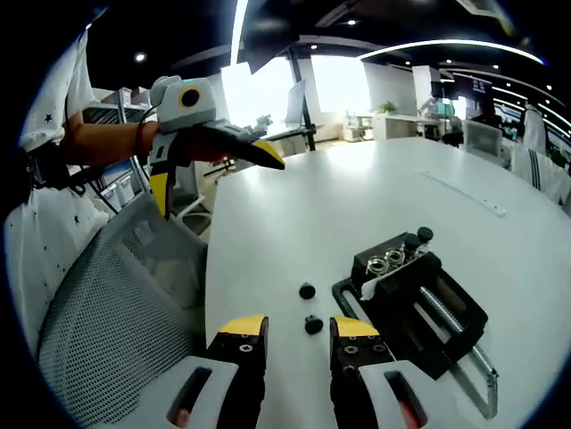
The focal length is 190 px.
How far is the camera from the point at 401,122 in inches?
123.08

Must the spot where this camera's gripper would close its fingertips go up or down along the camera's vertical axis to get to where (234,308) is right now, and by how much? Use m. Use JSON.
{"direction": "down", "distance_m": 0.037}

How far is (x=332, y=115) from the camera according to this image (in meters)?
4.19

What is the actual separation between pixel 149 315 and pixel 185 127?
0.779ft

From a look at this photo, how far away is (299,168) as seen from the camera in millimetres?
605

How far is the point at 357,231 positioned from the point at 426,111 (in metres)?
4.70

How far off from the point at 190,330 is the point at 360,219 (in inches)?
12.34

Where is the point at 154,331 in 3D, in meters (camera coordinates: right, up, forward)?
(-0.161, -0.119, 0.149)

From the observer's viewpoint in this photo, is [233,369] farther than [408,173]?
No

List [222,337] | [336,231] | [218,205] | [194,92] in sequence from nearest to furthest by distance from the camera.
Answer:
[222,337] < [194,92] < [336,231] < [218,205]

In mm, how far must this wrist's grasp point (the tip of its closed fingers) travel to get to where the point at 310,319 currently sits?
53

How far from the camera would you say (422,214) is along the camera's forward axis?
0.29m

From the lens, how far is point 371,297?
158 millimetres

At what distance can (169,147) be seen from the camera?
163 mm

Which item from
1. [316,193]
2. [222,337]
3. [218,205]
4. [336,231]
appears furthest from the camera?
[218,205]

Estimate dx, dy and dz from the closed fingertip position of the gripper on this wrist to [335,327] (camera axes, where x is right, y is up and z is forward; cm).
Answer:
(1.7, 0.9, -3.6)

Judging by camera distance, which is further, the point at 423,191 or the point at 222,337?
the point at 423,191

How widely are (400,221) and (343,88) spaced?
5165 mm

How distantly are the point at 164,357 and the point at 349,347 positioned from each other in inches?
7.86

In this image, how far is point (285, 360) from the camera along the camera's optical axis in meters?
0.15

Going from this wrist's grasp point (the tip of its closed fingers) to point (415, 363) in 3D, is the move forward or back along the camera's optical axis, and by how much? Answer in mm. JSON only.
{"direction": "back", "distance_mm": 23}

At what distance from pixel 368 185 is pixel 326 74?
497.1 centimetres

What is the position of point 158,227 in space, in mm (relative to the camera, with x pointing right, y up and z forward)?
(-228, 0, 258)

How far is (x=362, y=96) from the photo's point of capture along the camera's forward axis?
398.7cm

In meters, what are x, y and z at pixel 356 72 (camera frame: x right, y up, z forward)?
(1.653, 4.138, 3.611)

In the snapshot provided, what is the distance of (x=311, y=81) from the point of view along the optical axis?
364.2cm

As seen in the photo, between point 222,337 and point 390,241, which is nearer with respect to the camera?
point 222,337
